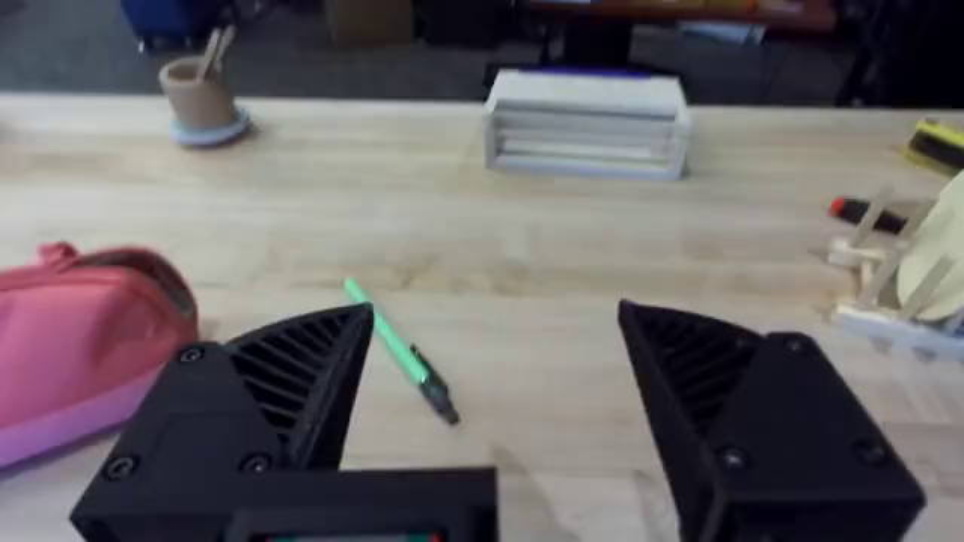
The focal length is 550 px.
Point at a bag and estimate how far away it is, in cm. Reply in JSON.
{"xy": [83, 339], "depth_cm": 28.9}
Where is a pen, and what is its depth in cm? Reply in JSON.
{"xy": [398, 351], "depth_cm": 35.2}
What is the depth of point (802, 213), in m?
0.470
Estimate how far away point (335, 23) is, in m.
3.003
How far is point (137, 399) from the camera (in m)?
0.314
